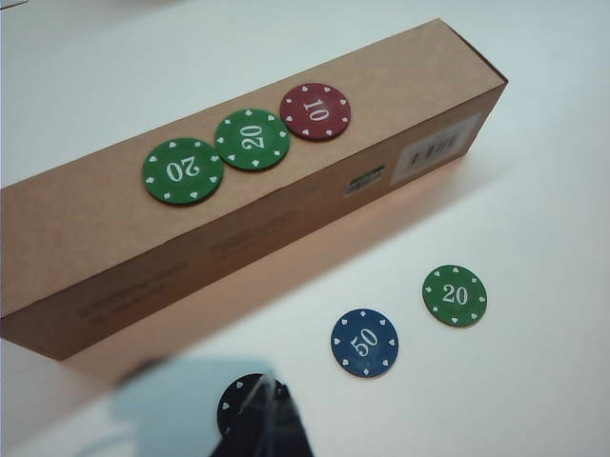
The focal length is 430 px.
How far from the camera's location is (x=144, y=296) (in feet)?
0.751

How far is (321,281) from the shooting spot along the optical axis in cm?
26.5

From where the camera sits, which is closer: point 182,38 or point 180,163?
point 180,163

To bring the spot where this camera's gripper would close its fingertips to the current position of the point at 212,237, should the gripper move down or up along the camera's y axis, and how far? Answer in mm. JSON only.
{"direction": "up", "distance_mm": 34}

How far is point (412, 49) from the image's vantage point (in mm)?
263

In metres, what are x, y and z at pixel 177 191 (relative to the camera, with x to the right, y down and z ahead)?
(-0.065, -0.018, 0.208)

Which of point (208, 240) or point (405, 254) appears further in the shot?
point (405, 254)

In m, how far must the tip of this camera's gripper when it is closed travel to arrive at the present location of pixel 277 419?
0.010

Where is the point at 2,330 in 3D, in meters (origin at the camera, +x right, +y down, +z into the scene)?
(-0.133, 0.043, 0.186)

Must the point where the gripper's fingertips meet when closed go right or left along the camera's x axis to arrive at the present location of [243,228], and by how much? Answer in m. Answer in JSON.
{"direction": "left", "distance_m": 0.027}

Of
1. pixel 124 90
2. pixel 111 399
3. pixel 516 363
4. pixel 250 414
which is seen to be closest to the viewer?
pixel 250 414

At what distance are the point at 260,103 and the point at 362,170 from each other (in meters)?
0.068

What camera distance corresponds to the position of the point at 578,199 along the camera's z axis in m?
0.303

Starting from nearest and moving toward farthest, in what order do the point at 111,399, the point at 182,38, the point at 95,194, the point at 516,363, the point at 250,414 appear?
the point at 250,414, the point at 95,194, the point at 111,399, the point at 516,363, the point at 182,38

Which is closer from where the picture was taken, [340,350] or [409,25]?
[340,350]

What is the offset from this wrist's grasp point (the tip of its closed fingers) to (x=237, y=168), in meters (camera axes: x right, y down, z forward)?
(-0.029, -0.069, 0.123)

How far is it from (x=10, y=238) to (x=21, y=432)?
4.08 inches

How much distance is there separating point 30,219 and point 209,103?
15.9cm

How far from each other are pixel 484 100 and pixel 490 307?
12.5 centimetres

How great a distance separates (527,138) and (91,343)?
32.1cm

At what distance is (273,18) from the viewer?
0.365 metres

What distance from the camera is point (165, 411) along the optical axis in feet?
0.750

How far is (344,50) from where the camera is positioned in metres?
0.353

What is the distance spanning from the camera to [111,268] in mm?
193

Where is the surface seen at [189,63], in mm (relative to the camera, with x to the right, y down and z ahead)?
(-96, -129, 338)

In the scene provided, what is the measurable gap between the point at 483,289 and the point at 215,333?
0.164 m

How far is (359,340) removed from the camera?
0.249 m
